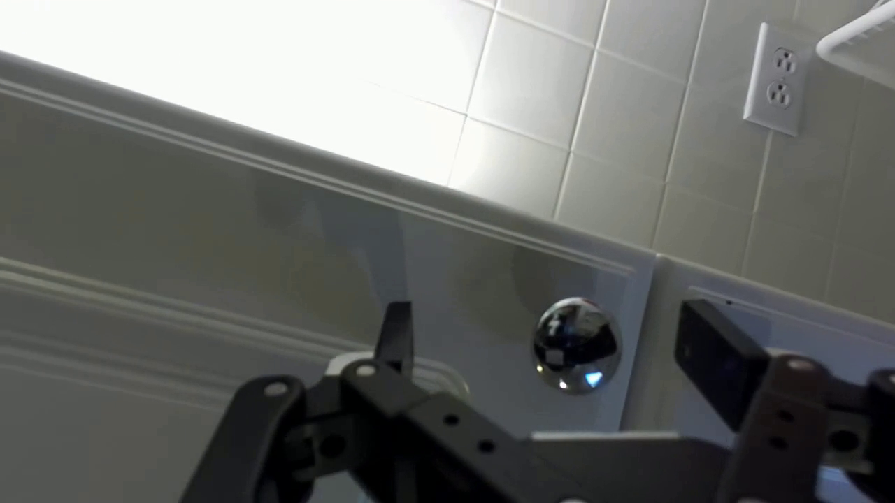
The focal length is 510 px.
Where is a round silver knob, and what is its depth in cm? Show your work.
Position in the image: (576, 346)
Edges: (559, 389), (594, 304)
Size in pixels = sqrt((594 - 559)**2 + (389 - 304)**2) = 92 px
Actual size ~ 3.0 cm
Distance from the camera = focal length * actual size / size in pixels = 510 * 3.0 / 92 = 16.6 cm
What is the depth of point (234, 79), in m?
0.45
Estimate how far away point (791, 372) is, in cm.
11.3
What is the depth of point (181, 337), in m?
0.16
